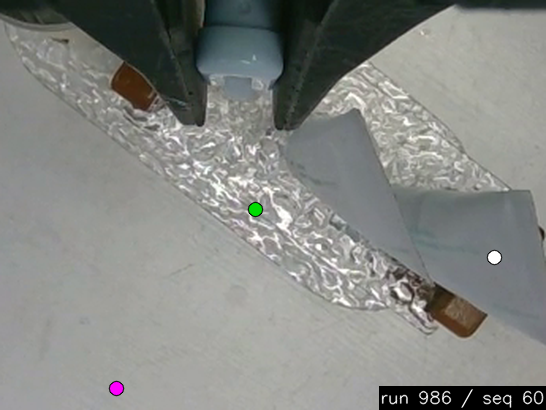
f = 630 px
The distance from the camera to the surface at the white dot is 191 millimeters.
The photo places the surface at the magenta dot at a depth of 348 millimeters.
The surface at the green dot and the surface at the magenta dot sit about 128 millimeters from each other.
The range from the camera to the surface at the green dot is 342 millimeters.
